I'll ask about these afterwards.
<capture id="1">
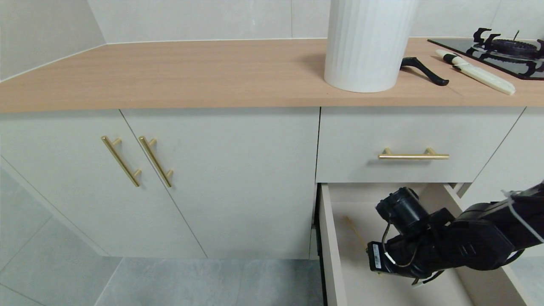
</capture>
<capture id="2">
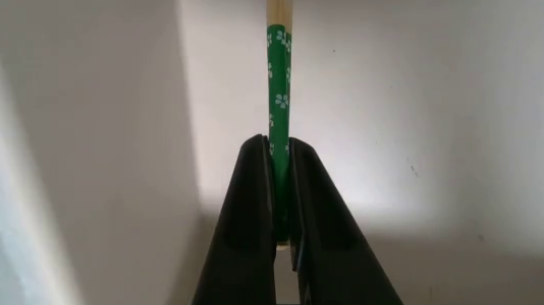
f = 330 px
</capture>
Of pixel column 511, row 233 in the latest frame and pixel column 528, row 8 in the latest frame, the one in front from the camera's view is pixel column 528, row 8 in the latest frame.
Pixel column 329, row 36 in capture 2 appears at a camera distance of two hundred eight millimetres.
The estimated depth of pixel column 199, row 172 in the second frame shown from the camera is two hundred sixty millimetres.
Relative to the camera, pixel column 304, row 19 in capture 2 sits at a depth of two hundred five millimetres.
